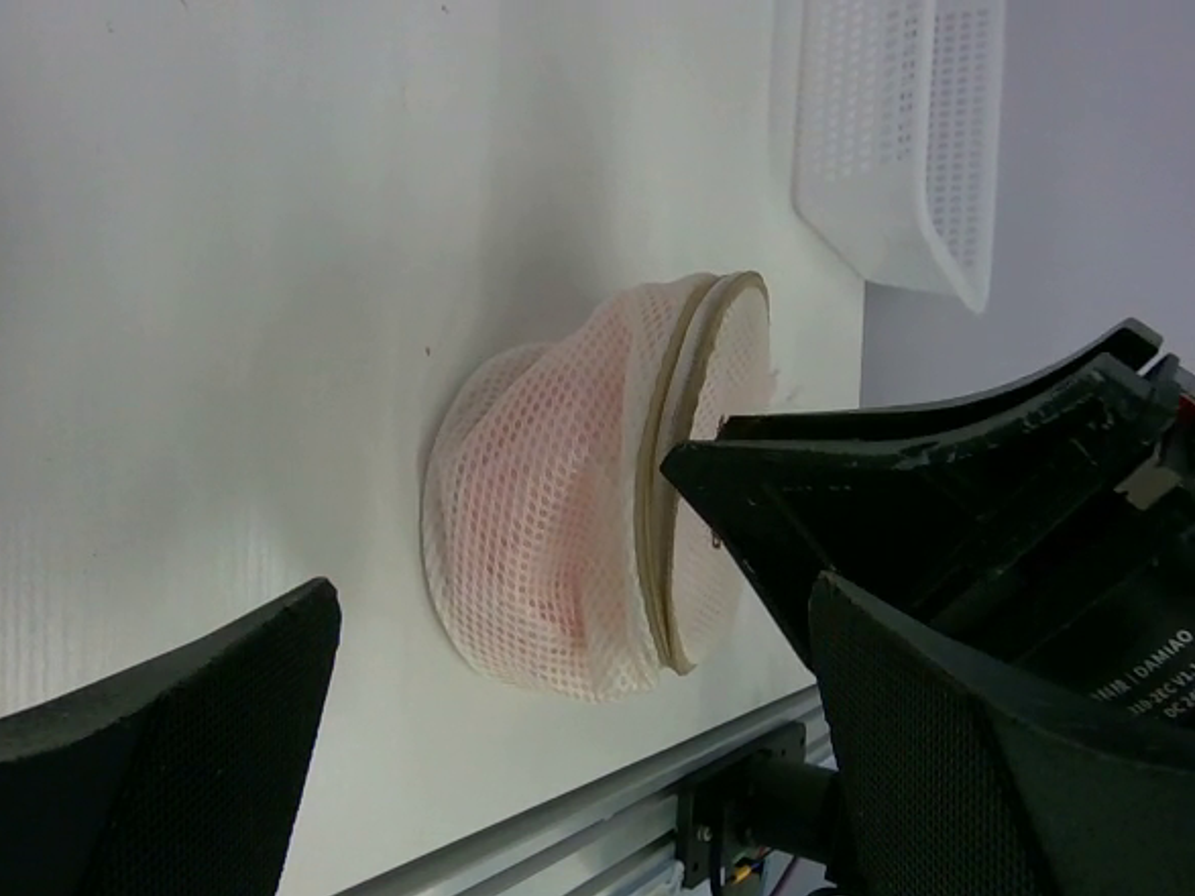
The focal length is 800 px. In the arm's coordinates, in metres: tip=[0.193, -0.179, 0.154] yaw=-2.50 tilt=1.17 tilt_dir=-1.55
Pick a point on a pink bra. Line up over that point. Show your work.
Pink bra: at (524, 479)
Going straight down, the gripper lands at: (164, 547)
Offset right in the picture ≈ 0.103 m
Offset up in the picture ≈ 0.019 m
Picture right, in the arm's axes = (cos(yaw), sin(yaw)) = (cos(-2.50), sin(-2.50)) = (-0.801, -0.598)
Picture up, in the arm's axes = (-sin(yaw), cos(yaw)) = (0.598, -0.801)
Move = offset right × picture right + offset up × picture up = 0.103 × (-0.801, -0.598) + 0.019 × (0.598, -0.801) = (-0.071, -0.077) m
Target = tip + move = (0.193, -0.179) + (-0.071, -0.077) = (0.122, -0.256) m
Distance to move = √((-0.071)² + (-0.077)²) = 0.105 m
Lined up to begin with (within 0.02 m)? 0.105 ≥ 0.02, so no
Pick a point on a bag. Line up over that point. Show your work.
Bag: at (524, 591)
Going straight down, the gripper lands at: (164, 547)
Offset right in the picture ≈ 0.105 m
Offset up in the picture ≈ -0.023 m
Picture right, in the arm's axes = (cos(yaw), sin(yaw)) = (cos(-2.50), sin(-2.50)) = (-0.801, -0.598)
Picture up, in the arm's axes = (-sin(yaw), cos(yaw)) = (0.598, -0.801)
Move = offset right × picture right + offset up × picture up = 0.105 × (-0.801, -0.598) + (-0.023) × (0.598, -0.801) = (-0.098, -0.044) m
Target = tip + move = (0.193, -0.179) + (-0.098, -0.044) = (0.095, -0.223) m
Distance to move = √((-0.098)² + (-0.044)²) = 0.107 m
Lined up to begin with (within 0.02 m)? 0.107 ≥ 0.02, so no
